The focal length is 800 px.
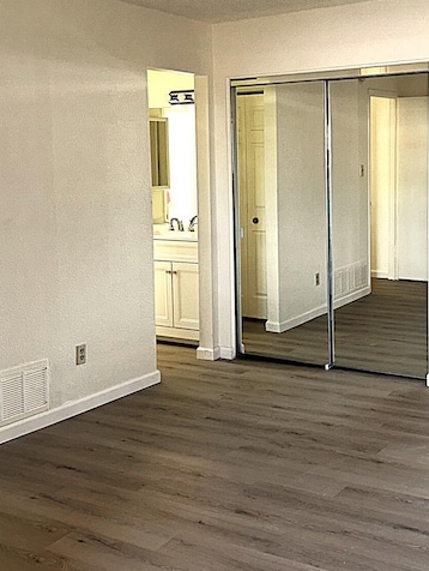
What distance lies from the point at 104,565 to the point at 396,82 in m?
3.61

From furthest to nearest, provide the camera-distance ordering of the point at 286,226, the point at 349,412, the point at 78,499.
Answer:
the point at 286,226
the point at 349,412
the point at 78,499

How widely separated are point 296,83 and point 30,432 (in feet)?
9.67

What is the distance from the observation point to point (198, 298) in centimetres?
651

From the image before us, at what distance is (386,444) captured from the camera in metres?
4.31

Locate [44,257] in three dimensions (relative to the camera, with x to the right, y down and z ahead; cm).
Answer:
(-98, -17, 475)

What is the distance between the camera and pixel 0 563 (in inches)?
129

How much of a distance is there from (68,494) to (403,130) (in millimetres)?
3174

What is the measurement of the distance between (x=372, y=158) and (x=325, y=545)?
302 centimetres

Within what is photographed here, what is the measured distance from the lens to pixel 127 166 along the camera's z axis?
17.3ft

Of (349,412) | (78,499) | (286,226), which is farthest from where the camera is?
(286,226)

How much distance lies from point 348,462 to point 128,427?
1.38 meters

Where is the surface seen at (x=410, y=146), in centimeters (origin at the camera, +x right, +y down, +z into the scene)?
(134, -94, 534)

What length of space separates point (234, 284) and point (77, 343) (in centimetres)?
155

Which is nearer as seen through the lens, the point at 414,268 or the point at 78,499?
the point at 78,499

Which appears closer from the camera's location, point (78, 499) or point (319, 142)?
point (78, 499)

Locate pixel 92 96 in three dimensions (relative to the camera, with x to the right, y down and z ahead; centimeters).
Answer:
(-75, -117, 497)

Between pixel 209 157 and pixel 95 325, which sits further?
pixel 209 157

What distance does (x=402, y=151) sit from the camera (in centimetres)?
538

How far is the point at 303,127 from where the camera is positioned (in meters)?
5.69

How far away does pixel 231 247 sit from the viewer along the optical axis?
613 centimetres

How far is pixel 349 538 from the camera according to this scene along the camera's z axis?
332cm

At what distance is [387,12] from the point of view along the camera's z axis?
513cm
